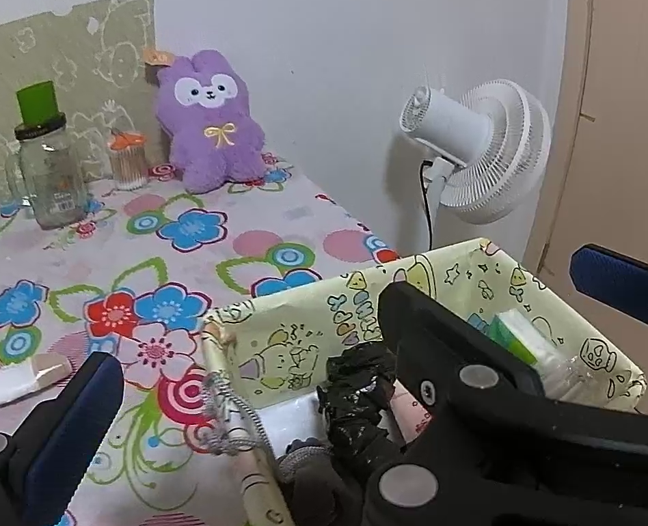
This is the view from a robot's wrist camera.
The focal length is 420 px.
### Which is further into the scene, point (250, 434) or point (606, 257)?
point (250, 434)

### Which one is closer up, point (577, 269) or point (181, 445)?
point (577, 269)

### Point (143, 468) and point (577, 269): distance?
about 0.265 metres

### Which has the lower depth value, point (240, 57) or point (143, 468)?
point (143, 468)

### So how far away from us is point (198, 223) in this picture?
about 0.482 metres

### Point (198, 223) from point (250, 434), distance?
about 0.365 metres

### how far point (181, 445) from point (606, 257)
about 0.261 metres

